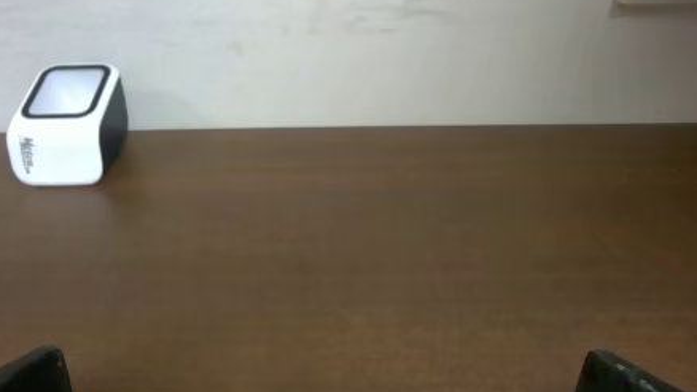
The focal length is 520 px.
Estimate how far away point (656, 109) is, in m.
0.625
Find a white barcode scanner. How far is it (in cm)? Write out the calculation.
Position in the image: (67, 125)
Edges: (10, 125), (126, 125)
Span in pixels = 126 - 10 = 116 px
Actual span: about 11.5 cm
Depth = focal length * actual span / span in pixels = 520 * 11.5 / 116 = 51.6 cm
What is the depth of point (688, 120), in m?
0.632
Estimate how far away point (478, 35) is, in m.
0.582
